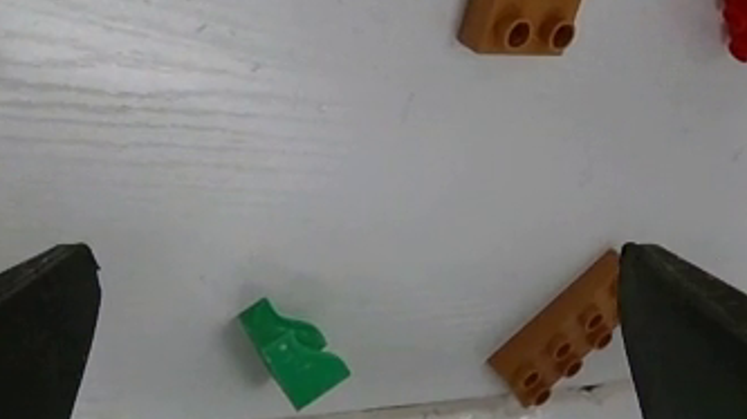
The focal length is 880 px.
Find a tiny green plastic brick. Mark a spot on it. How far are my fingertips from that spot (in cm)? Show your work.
Where the fingertips would meet: pixel (350, 263), depth: about 14.9 cm
Tiny green plastic brick: pixel (292, 346), depth: about 24.2 cm
Ahead = object depth - fingertip depth = 24.2 - 14.9 = 9.3 cm
Right of the fingertips: about -2.0 cm
Down from the fingertips: about 3.3 cm
Total distance = sqrt(ahead^2 + right^2 + down^2) = sqrt(9.3^2 + (-2.0)^2 + 3.3^2) = 10.1 cm
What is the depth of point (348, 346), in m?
0.275
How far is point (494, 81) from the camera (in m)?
0.249
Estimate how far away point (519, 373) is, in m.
0.320
